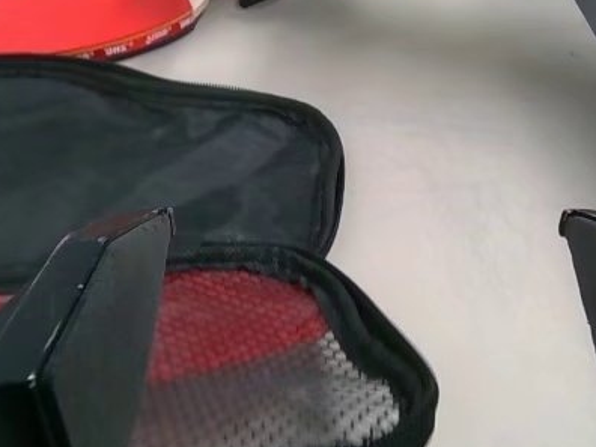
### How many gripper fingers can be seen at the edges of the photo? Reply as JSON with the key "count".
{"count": 2}

### What depth would a depth sensor at the camera report for point [407, 234]? Report lengths in centimeters.
The estimated depth of point [407, 234] from the camera is 23.6 centimeters.

### Measure how far the point at pixel [82, 0] and point [161, 66] are from each other. Report lengths in centimeters.
Measured point to point, the point at pixel [82, 0] and point [161, 66] are 9.9 centimeters apart.

### What's the distance to point [584, 229] from the camera position? Report lengths in centimeters.
The z-distance from the camera to point [584, 229] is 9.7 centimeters.

### Can you tell how far the point at pixel [82, 0] is from the camera? Report lengths in centimeters.
The camera depth at the point at pixel [82, 0] is 38.8 centimeters.

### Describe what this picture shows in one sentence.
An open black fabric case with a mesh panel lies on a pale surface between dark gripper fingers, with part of a red object with a patterned trim behind it.

